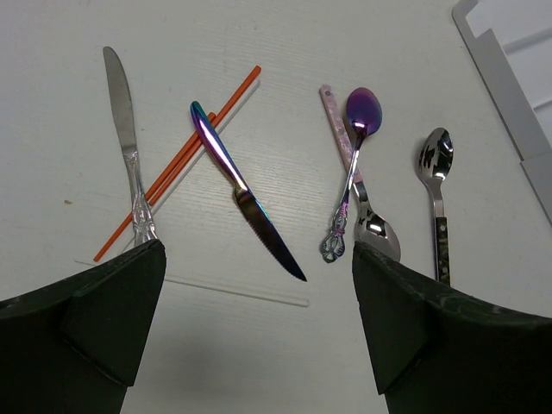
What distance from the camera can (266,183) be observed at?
35.8 centimetres

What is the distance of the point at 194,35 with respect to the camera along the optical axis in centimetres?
36.7

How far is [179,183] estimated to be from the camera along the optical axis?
0.34m

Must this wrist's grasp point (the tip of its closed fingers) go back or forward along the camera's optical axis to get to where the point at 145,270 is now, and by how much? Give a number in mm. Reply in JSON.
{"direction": "back", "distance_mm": 23}

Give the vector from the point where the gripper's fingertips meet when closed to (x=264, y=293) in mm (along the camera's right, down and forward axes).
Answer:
(0, 68, 194)

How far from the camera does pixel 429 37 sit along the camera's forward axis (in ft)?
1.35

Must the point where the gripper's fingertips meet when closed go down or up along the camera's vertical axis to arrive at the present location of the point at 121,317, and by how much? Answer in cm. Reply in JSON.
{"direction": "down", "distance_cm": 1.7}

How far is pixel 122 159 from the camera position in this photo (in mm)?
340

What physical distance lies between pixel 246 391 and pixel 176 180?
0.22 metres

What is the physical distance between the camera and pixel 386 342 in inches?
4.14

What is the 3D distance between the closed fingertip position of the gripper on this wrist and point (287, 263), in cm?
20.4

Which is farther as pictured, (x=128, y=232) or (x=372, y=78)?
(x=372, y=78)

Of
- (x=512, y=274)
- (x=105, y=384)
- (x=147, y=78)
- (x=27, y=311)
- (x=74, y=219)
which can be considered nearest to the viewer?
(x=27, y=311)

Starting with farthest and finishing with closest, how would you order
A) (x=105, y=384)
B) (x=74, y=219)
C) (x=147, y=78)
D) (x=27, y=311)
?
(x=147, y=78) → (x=74, y=219) → (x=105, y=384) → (x=27, y=311)

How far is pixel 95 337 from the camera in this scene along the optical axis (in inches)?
3.60

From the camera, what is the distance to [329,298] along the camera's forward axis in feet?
1.16

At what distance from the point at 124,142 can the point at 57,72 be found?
0.10 meters

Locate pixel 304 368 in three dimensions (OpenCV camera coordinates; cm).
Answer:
(3.6, 16.0, 34.0)

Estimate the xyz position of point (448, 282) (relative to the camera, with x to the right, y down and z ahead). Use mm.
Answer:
(194, 78, 364)

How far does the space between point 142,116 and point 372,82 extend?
0.849 ft

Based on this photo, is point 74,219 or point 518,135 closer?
point 74,219

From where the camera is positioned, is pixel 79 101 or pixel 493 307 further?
pixel 79 101

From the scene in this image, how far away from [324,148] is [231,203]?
0.12 meters

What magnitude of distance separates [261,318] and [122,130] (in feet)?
0.78

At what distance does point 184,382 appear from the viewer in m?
0.32

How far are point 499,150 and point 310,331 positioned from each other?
0.31m

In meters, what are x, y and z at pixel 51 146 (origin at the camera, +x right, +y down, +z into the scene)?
(-0.216, -0.063, 0.331)
